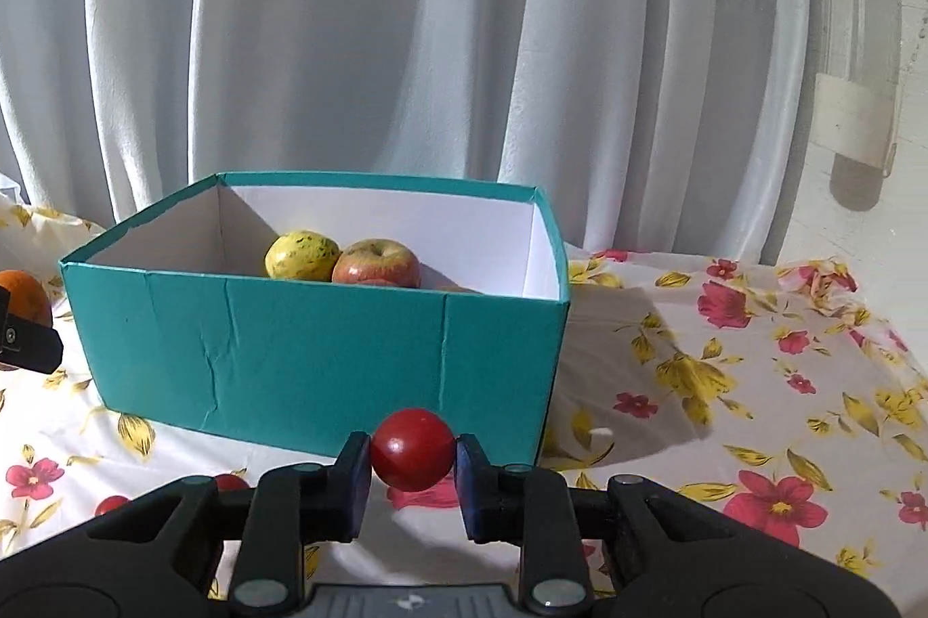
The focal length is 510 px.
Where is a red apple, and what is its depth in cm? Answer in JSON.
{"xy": [371, 258], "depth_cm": 37.3}
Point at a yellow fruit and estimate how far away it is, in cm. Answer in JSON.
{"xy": [307, 256], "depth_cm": 38.9}
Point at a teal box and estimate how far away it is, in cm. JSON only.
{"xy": [191, 338], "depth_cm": 24.7}
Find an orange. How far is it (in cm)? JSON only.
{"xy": [29, 301], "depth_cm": 15.1}
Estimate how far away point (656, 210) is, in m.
0.55
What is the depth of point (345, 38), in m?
0.45
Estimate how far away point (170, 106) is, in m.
0.47
